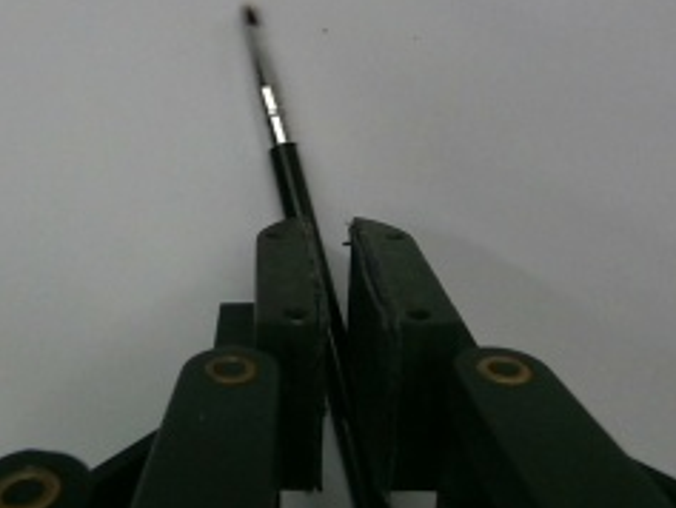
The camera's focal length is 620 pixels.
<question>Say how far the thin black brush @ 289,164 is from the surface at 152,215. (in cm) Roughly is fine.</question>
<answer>3</answer>
